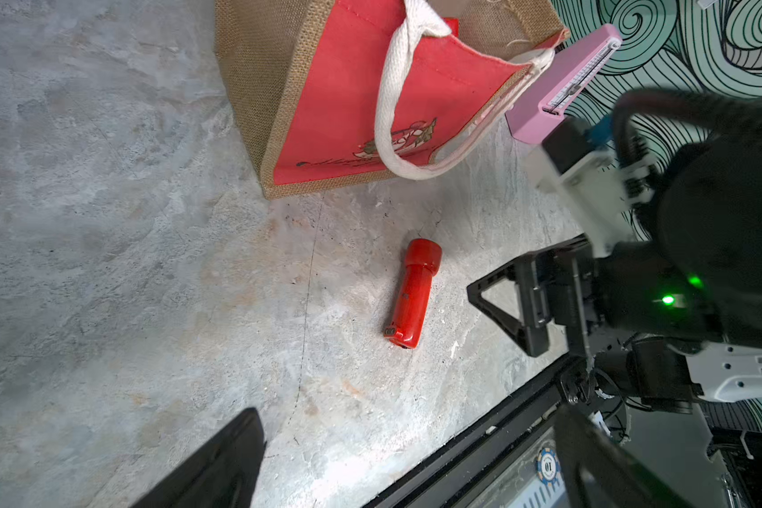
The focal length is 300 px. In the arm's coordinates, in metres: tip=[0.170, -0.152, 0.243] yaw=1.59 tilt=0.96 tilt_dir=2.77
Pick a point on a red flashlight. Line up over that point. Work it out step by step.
Red flashlight: pixel (423, 255)
Where the gripper would land: (291, 390)
Error right in the image ≈ 0.126 m
Error up in the image ≈ 0.137 m
Image right, in the arm's axes = (cos(yaw), sin(yaw)) = (cos(1.59), sin(1.59)) = (-0.019, 1.000)
Image up, in the arm's axes = (-sin(yaw), cos(yaw)) = (-1.000, -0.019)
Move = error right · image right + error up · image up = 0.126 · (-0.019, 1.000) + 0.137 · (-1.000, -0.019) = (-0.139, 0.123) m
New position = tip + move = (0.170, -0.152) + (-0.139, 0.123) = (0.031, -0.029) m
Length of the move = √((-0.139)² + 0.123²) = 0.186 m
Lined up to begin with (within 0.02 m)? 0.186 ≥ 0.02, so no
